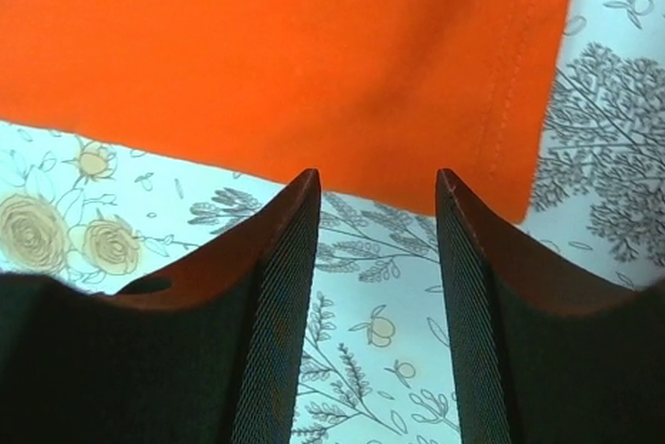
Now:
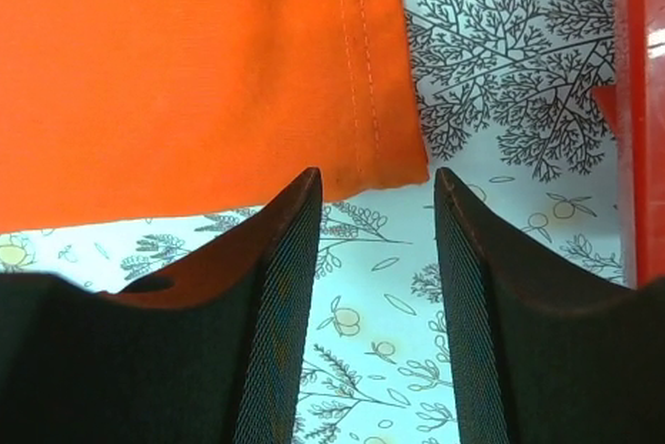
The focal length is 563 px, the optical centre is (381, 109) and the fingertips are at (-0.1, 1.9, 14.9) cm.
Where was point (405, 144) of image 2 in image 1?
[515, 184]
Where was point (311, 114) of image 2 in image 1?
[436, 130]
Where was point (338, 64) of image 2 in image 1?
[478, 94]
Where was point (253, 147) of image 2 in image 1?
[370, 142]
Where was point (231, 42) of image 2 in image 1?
[390, 42]
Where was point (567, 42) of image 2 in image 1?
out of view
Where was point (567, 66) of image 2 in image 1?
out of view
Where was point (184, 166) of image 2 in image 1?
[296, 137]
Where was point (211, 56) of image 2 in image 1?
[366, 49]
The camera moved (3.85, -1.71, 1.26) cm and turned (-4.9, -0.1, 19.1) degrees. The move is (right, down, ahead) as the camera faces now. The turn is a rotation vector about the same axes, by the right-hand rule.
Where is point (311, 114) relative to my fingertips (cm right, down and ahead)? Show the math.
In image 1: (436, 130)
Lens distortion: small
Corrected for the turn = (436, 130) rotated by (4.9, 0.1, -19.1) degrees = (433, 63)
Parallax in x = 433 - 311 = 122 px
Pixels from centre = 433 - 381 = 52 px
Depth = (focal length * move right - pixels from centre * move ahead) / parallax = (563 * 3.85 - 52 * 1.26) / 122 = (2167.55 - 65.52) / 122 = 2102.03 / 122 = 17.2 cm
Right of the camera = (x - centre x) * depth / focal length = (311 - 381) * 17.2 / 563 = -2.1 cm
Down from the camera = (y - centre y) * depth / focal length = (114 - 109) * 17.2 / 563 = 0.2 cm
Offset = (right, down, depth) - fingertips = (-2.1, 0.2, 17.2) - (-0.1, 1.9, 14.9) = (-2.0, -1.7, 2.3) cm
Between the fingers? no
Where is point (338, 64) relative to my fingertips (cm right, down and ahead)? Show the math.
In image 1: (478, 94)
Lens distortion: small
Corrected for the turn = (478, 94) rotated by (4.9, 0.1, -19.1) degrees = (461, 15)
Parallax in x = 461 - 338 = 123 px
Pixels from centre = 461 - 381 = 80 px
Depth = (focal length * move right - pixels from centre * move ahead) / parallax = (563 * 3.85 - 80 * 1.26) / 123 = (2167.55 - 100.8) / 123 = 2066.75 / 123 = 16.8 cm
Right of the camera = (x - centre x) * depth / focal length = (338 - 381) * 16.8 / 563 = -1.3 cm
Down from the camera = (y - centre y) * depth / focal length = (64 - 109) * 16.8 / 563 = -1.3 cm
Offset = (right, down, depth) - fingertips = (-1.3, -1.3, 16.8) - (-0.1, 1.9, 14.9) = (-1.2, -3.2, 1.9) cm
Between the fingers? no
